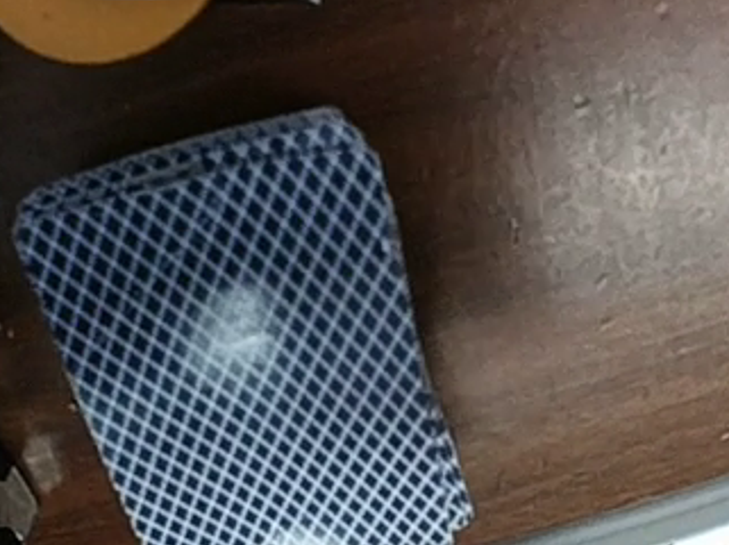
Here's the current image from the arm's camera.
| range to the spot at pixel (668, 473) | 17 cm |
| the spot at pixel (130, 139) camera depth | 14 cm |
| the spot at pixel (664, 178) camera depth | 14 cm |
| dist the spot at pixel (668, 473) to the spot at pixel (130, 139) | 14 cm |
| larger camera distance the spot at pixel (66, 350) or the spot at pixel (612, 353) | the spot at pixel (612, 353) |
